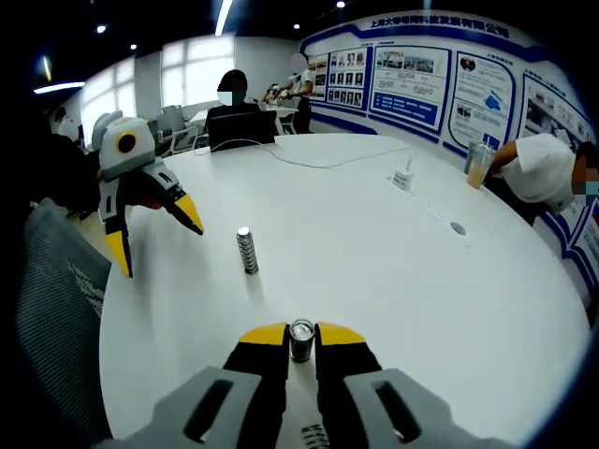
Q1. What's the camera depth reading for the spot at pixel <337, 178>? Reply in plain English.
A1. Roughly 16.5 inches from the viewpoint.

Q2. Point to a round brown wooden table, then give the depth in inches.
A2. This photo doesn't show any round brown wooden table.

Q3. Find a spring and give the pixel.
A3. <247, 252>

